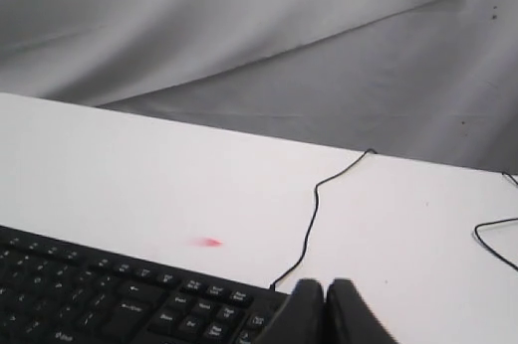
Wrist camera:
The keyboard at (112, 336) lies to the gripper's left.
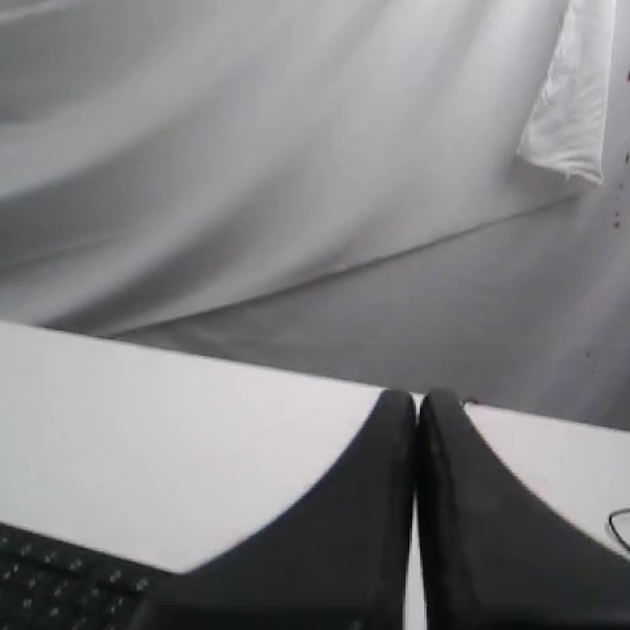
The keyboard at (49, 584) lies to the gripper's left.
